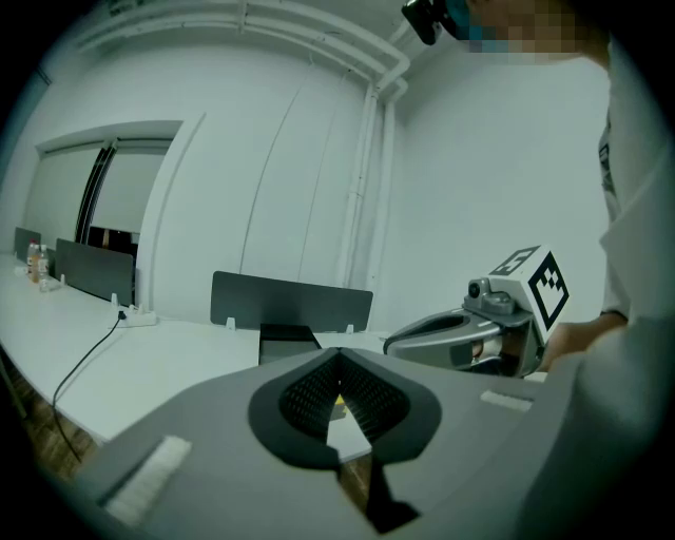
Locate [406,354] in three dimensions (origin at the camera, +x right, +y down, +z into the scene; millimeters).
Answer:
(59, 74, 122)

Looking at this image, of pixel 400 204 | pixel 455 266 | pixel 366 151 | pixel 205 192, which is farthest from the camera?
pixel 400 204

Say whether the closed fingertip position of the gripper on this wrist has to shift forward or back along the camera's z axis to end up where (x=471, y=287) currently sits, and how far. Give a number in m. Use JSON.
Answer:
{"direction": "forward", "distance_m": 0.039}

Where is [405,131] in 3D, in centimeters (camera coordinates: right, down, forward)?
(65.0, -134.0, 118.5)

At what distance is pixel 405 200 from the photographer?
109.4 centimetres

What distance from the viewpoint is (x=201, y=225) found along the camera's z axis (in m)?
0.620

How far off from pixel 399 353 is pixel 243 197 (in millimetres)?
897

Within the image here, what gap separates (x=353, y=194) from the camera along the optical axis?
863 millimetres

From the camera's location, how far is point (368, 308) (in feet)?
2.926

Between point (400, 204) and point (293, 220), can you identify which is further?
point (400, 204)

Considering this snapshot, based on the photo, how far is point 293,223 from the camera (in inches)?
32.19

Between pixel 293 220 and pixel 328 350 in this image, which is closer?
pixel 328 350

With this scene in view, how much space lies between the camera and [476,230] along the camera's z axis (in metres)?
0.677

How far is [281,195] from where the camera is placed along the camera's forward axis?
0.779m

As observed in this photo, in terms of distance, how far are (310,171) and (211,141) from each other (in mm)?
596

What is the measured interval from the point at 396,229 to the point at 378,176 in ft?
1.329

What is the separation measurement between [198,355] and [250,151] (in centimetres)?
97.2

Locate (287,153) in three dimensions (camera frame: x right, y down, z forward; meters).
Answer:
(-0.291, -0.666, 0.771)

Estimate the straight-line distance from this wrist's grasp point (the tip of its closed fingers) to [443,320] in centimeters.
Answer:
12.6

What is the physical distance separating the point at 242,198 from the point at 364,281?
0.831m

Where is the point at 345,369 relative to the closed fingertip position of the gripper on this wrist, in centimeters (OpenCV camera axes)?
(-0.3, 1.3, -1.5)

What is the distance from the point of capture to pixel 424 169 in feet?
3.235

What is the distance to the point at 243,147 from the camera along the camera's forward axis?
665 mm

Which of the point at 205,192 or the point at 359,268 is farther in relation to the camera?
the point at 359,268

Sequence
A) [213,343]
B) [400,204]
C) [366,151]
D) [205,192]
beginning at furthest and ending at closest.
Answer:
[400,204] > [366,151] > [205,192] > [213,343]

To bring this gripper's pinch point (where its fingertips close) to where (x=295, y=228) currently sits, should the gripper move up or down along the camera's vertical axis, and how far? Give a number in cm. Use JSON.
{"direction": "up", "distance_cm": 27.5}

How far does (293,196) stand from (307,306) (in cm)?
58.7
